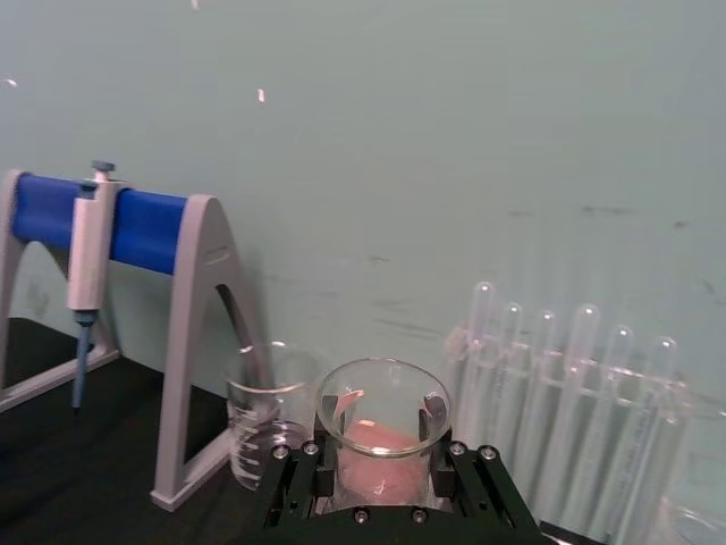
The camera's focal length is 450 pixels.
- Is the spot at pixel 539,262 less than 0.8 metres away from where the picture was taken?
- yep
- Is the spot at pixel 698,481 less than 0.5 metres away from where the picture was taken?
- yep
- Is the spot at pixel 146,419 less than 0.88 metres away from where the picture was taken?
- yep
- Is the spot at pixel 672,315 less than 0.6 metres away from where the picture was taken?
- yep
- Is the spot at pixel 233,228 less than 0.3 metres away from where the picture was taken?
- nope
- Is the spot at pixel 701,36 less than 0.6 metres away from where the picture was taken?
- yep
